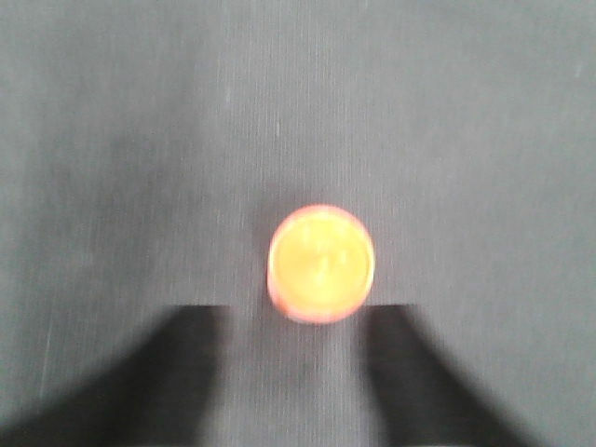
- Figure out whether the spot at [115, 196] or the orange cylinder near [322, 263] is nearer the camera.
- The orange cylinder near [322, 263] sits closer.
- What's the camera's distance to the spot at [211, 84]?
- Close to 0.290 m.
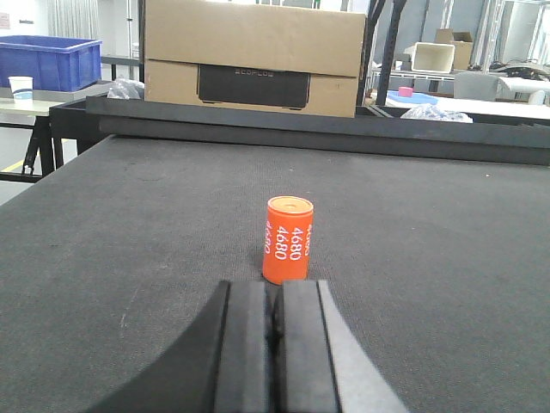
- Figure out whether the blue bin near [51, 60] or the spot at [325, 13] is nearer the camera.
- The spot at [325, 13] sits closer.
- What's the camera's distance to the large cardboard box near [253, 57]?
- Close to 0.894 m.
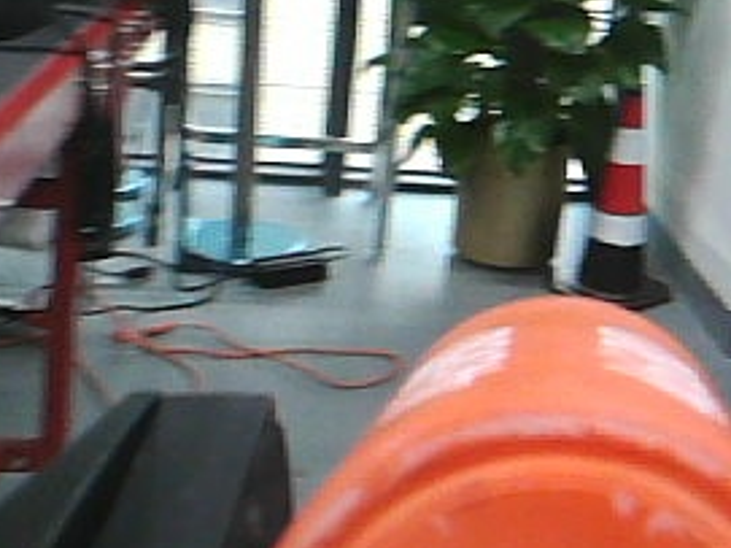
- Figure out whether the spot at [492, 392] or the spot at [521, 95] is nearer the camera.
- The spot at [492, 392] sits closer.
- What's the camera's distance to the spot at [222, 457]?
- Close to 0.107 m.
